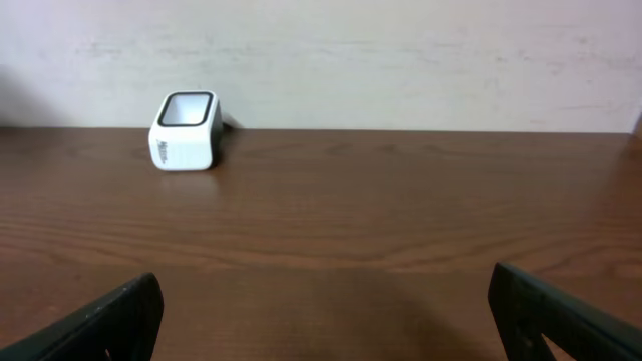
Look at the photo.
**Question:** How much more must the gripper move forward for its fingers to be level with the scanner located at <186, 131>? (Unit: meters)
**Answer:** 0.368 m.

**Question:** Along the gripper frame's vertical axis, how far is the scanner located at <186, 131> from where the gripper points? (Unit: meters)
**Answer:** 0.057 m down.

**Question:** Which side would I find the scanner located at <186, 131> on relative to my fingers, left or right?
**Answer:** Left.

